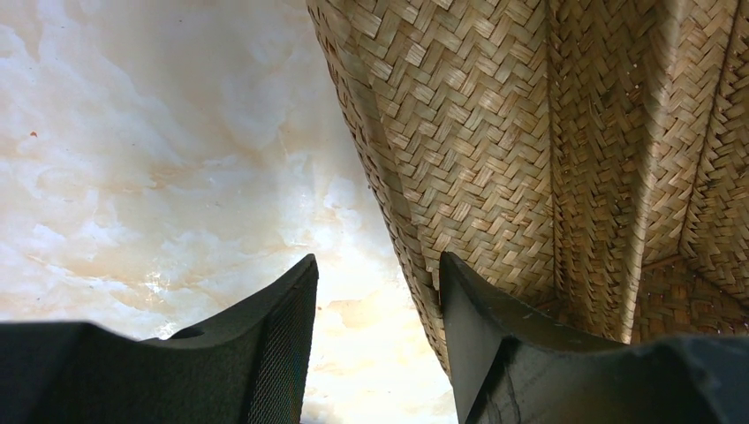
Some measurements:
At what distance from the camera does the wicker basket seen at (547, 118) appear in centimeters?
17.1 cm.
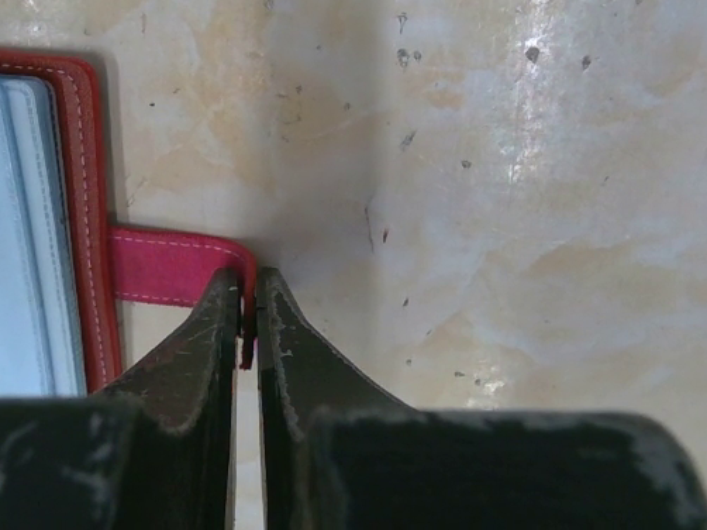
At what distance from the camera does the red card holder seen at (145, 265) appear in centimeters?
15.1 cm.
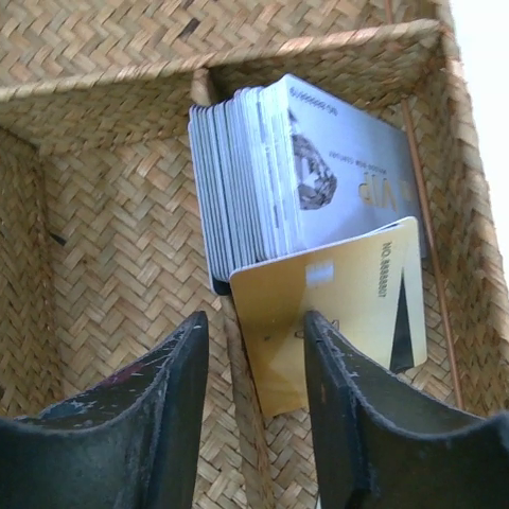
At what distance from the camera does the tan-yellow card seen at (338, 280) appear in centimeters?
14.3 cm.
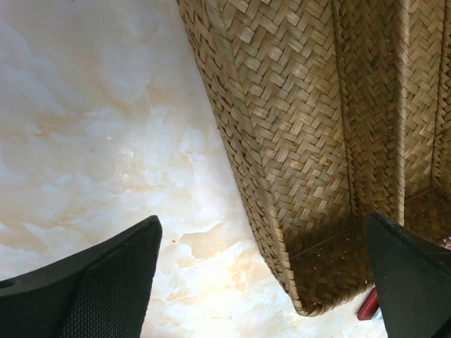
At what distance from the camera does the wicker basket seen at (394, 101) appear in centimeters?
17.6 cm.
